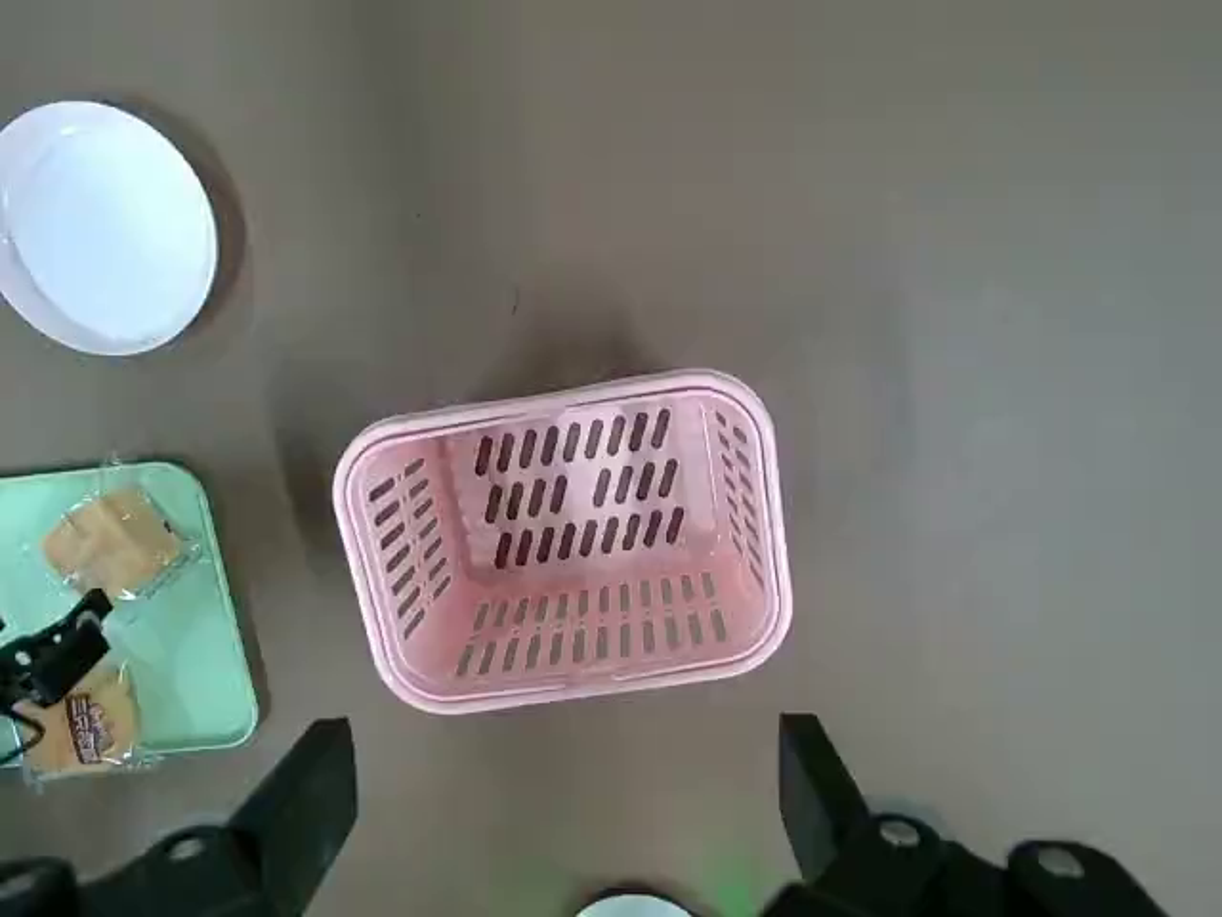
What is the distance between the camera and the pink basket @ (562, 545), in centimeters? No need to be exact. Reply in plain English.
From the lens, the pink basket @ (562, 545) is about 62 centimeters away.

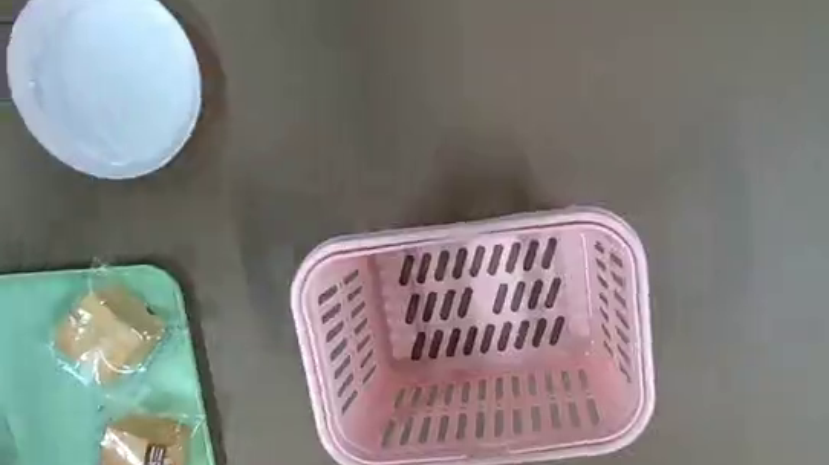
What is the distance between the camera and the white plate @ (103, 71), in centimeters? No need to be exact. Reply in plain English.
From the lens, the white plate @ (103, 71) is about 57 centimeters away.

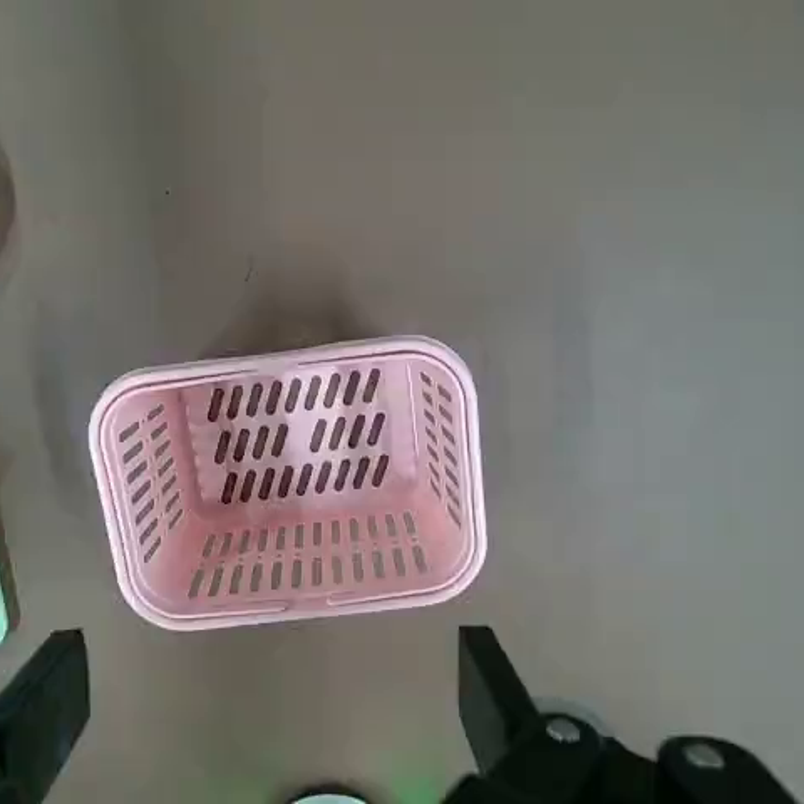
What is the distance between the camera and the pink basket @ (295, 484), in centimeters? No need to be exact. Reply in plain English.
From the lens, the pink basket @ (295, 484) is about 63 centimeters away.

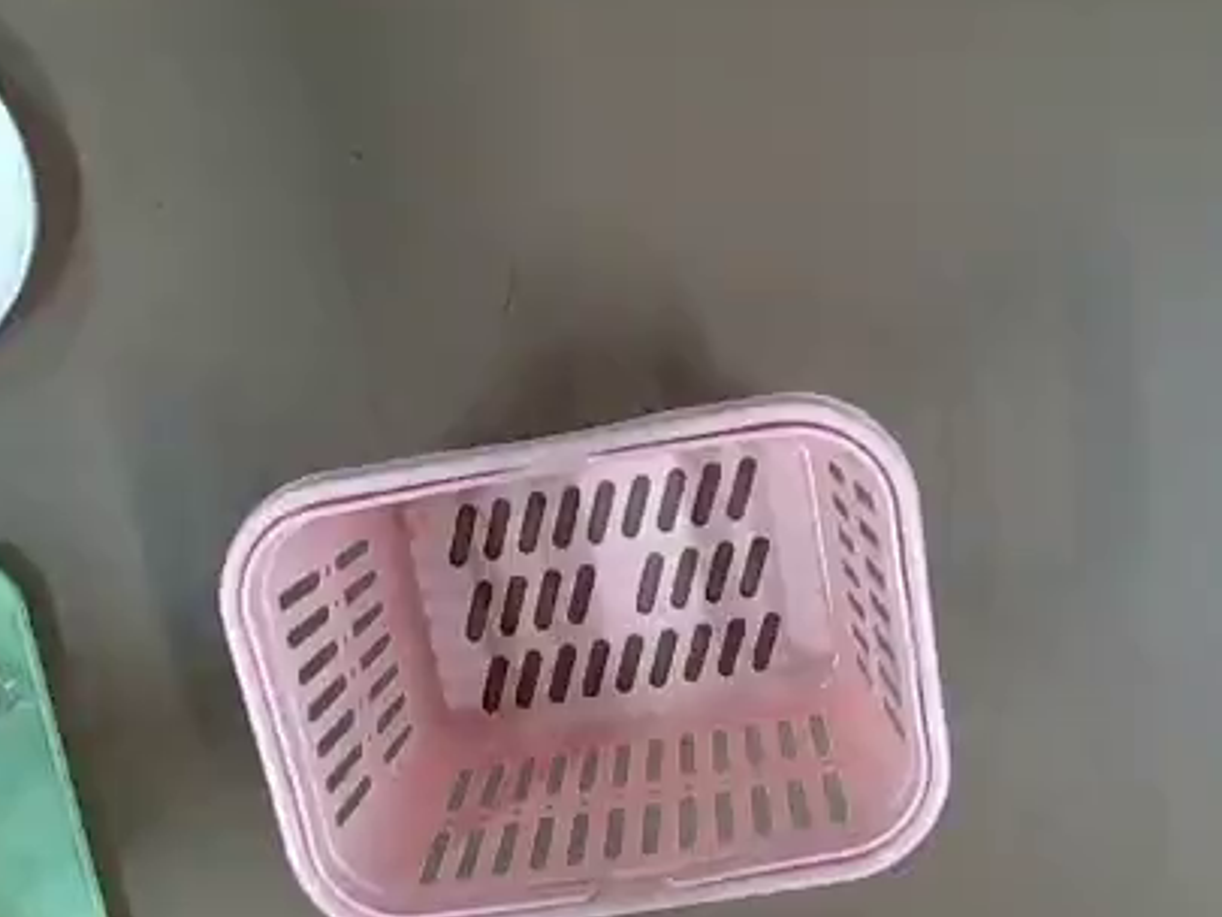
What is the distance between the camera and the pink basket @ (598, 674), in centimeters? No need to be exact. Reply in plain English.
From the lens, the pink basket @ (598, 674) is about 62 centimeters away.

